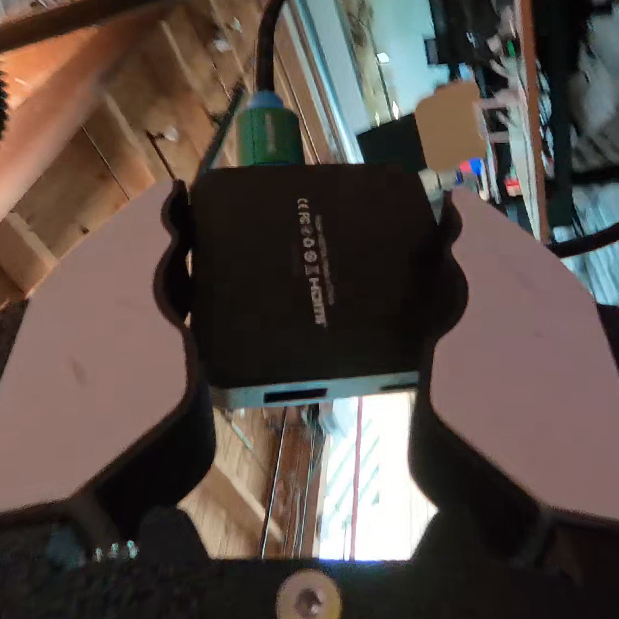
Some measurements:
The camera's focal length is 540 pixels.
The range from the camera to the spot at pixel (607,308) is 0.088 metres.
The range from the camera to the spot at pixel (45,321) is 0.086 metres.
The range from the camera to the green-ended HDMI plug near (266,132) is 0.137 metres.
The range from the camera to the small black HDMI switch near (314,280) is 0.117 metres.
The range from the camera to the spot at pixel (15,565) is 0.060 metres.
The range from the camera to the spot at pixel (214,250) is 0.118 metres.
